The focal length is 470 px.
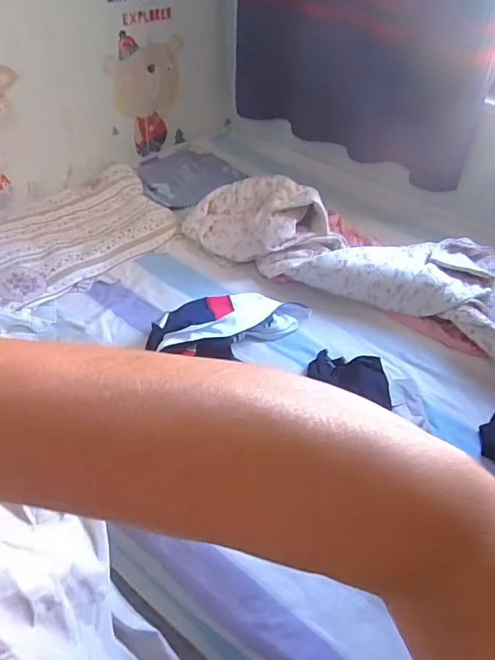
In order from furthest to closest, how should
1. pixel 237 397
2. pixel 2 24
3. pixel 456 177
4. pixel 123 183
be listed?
pixel 123 183, pixel 456 177, pixel 2 24, pixel 237 397

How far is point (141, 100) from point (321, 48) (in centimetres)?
71.2

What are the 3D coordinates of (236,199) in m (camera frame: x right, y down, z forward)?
(-0.034, -0.457, 1.621)

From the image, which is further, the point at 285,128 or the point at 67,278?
the point at 285,128

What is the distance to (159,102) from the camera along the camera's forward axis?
186.0 centimetres

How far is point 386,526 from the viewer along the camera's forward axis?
15.3cm

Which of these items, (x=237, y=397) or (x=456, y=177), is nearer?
(x=237, y=397)

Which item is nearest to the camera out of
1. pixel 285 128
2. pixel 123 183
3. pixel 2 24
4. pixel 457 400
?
pixel 457 400

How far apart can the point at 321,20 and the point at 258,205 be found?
0.738 meters

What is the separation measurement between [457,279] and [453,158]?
1.642 feet

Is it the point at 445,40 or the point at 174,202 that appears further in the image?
the point at 174,202

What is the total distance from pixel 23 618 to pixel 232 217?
137.2cm

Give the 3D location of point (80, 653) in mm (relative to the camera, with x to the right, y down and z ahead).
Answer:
(-173, 335, 515)

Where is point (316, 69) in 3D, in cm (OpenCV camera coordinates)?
(26.9, -100.8, 176.2)

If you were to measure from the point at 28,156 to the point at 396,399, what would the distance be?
1.385 m

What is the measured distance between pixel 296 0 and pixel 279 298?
1.125 meters

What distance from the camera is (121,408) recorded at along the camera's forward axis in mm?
139

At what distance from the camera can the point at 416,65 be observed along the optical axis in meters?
1.486

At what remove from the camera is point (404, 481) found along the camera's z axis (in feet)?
0.505

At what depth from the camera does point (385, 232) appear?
1866 mm

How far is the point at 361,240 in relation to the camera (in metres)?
1.566

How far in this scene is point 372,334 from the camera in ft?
4.455

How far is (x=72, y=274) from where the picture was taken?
4.810 feet
